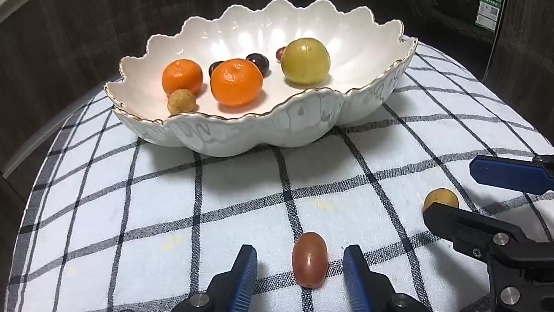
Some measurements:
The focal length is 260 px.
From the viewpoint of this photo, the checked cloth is 15.8 centimeters away.
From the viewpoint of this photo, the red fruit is 12.2 centimeters away.
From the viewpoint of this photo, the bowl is 14.3 centimeters away.
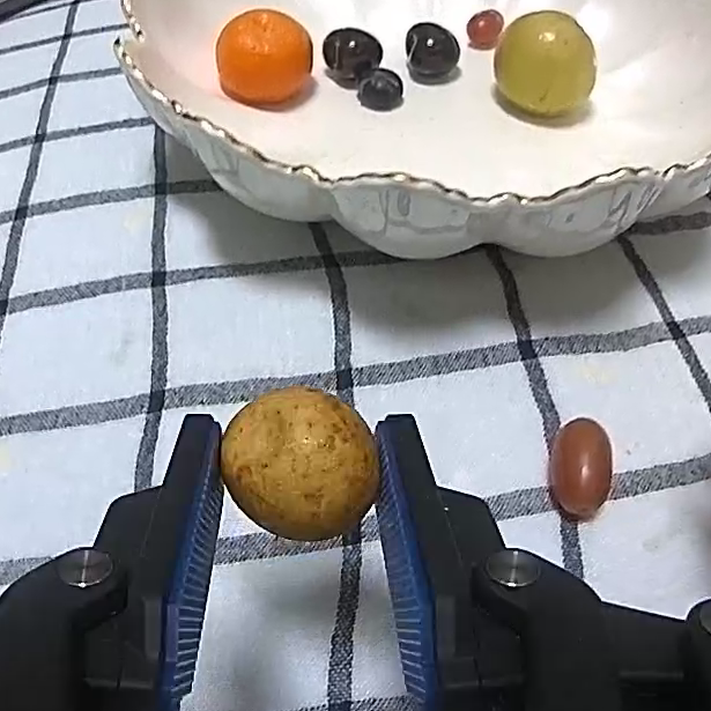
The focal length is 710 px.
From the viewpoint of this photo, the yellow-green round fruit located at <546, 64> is 28.8 centimeters away.
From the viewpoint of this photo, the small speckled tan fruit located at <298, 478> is 10.6 centimeters away.
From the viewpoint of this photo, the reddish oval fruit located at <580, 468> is 17.9 centimeters away.
